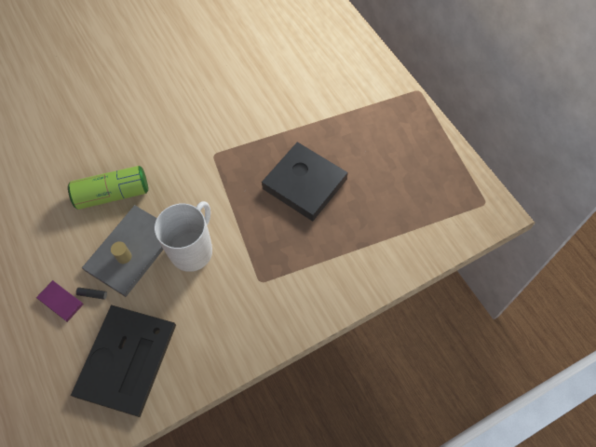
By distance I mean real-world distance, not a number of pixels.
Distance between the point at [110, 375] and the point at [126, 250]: 20.7 centimetres
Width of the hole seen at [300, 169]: 3.0 centimetres
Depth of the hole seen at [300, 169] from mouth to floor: 0.5 centimetres
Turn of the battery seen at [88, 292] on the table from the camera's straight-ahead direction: 79°
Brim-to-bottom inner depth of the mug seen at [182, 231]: 10.0 centimetres
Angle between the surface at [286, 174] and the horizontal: 0°
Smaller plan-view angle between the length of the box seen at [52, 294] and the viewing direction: 53°
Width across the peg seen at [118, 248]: 2.6 centimetres
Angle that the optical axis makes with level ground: 63°
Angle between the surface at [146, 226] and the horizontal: 0°
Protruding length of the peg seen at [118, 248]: 3.5 centimetres
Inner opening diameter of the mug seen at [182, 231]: 7.9 centimetres
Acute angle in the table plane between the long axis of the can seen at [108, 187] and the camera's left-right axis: 15°
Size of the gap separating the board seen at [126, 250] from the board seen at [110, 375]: 2.2 centimetres
